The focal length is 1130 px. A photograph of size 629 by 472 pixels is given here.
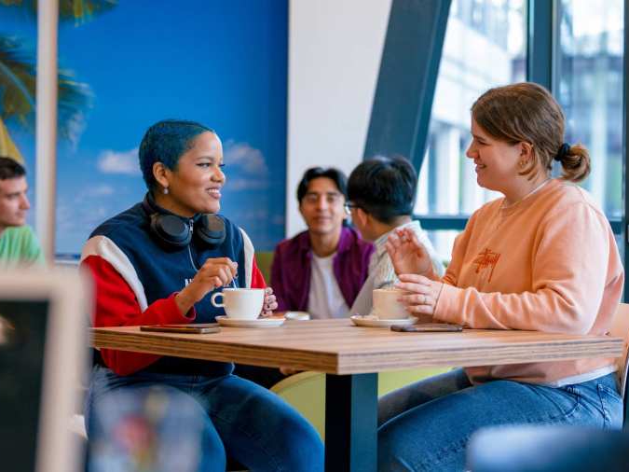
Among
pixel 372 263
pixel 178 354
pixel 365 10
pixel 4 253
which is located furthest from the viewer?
pixel 365 10

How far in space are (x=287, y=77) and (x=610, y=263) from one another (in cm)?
367

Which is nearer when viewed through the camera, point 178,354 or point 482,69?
point 178,354

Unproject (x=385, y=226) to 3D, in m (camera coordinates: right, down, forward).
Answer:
(0.23, -0.03, 3.67)

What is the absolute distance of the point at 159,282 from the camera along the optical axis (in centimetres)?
246

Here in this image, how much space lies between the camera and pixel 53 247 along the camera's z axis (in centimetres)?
557

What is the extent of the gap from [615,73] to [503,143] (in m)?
2.31

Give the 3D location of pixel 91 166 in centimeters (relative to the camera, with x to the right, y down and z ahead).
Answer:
(-110, -34, 559)

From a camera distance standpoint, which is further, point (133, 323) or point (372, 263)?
point (372, 263)

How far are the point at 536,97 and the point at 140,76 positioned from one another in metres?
3.61

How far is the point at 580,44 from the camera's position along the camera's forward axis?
16.1 ft

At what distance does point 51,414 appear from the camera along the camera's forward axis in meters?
0.48

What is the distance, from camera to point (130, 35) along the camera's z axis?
5.68m

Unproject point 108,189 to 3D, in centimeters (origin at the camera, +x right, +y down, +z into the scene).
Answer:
(-102, -23, 562)

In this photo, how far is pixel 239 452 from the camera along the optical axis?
232 centimetres

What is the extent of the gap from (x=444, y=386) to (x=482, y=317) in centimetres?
35

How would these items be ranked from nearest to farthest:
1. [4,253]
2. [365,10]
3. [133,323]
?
[133,323], [4,253], [365,10]

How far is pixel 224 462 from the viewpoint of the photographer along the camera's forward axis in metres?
2.20

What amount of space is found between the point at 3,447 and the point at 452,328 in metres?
1.70

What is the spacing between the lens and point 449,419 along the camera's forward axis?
2.12 metres

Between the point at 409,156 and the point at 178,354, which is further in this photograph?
the point at 409,156

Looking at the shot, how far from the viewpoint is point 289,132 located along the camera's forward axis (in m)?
5.80

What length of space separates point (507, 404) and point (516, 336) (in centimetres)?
18
